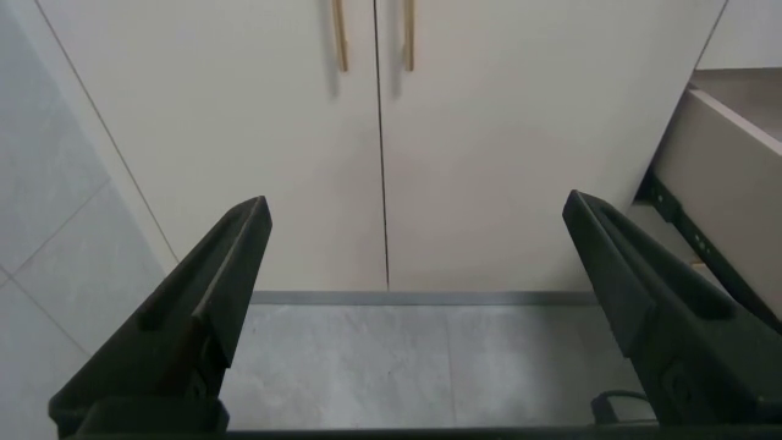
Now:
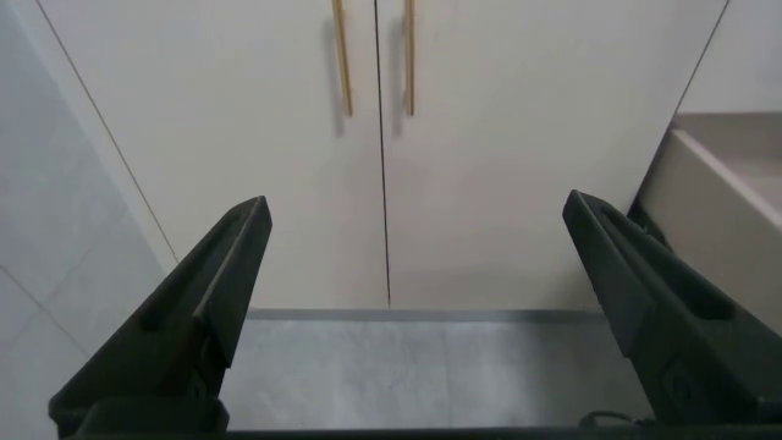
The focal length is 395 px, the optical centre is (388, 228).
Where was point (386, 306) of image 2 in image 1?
[385, 288]
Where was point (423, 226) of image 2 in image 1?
[423, 199]
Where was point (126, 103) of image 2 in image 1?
[105, 61]
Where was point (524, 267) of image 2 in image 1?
[530, 244]
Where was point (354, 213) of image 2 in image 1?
[351, 184]
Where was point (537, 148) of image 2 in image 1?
[545, 111]
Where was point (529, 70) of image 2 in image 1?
[538, 21]
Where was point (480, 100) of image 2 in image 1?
[485, 56]
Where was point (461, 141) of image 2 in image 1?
[464, 102]
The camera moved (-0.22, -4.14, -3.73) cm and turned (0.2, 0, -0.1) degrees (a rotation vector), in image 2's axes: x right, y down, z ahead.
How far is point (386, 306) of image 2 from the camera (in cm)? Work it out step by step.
Same point in image 1: (385, 288)
Lens distortion: small
With the camera's turn undone = (385, 288) rotated by (-0.2, 0, 0.1) degrees = (385, 289)
Disparity in y = 289 − 306 = -17 px
Pixels from centre = 289 − 228 = 61 px
Depth = (focal length × move down − pixels from centre × move ahead) ÷ disparity = (395 × (-4.14) − 61 × (-3.73)) ÷ (-17) = (-1635.3 − (-227.53)) ÷ (-17) = -1407.77 ÷ (-17) = 82.8 cm
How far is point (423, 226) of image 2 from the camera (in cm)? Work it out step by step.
Same point in image 1: (423, 199)
Lens distortion: small
With the camera's turn undone = (423, 199) rotated by (-0.2, 0, 0.1) degrees = (423, 200)
Disparity in y = 200 − 226 = -26 px
Pixels from centre = 200 − 228 = -28 px
Depth = (focal length × move down − pixels from centre × move ahead) ÷ disparity = (395 × (-4.14) − (-28) × (-3.73)) ÷ (-26) = (-1635.3 − 104.44) ÷ (-26) = -1739.74 ÷ (-26) = 66.9 cm
